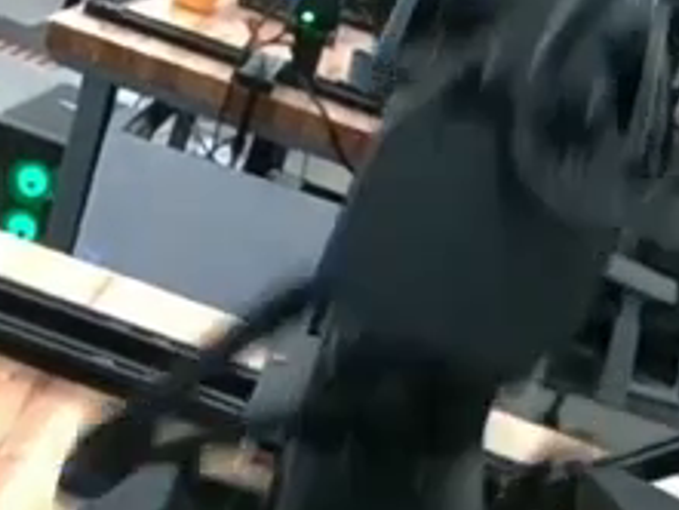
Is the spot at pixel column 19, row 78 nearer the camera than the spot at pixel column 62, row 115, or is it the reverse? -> the spot at pixel column 62, row 115
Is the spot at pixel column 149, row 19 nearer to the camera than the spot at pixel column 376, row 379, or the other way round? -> the spot at pixel column 376, row 379
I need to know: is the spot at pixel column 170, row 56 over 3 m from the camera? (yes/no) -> no
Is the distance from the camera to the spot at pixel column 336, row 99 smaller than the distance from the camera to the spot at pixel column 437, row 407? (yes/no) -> no
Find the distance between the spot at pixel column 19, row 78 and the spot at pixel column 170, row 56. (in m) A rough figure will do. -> 2.9 m
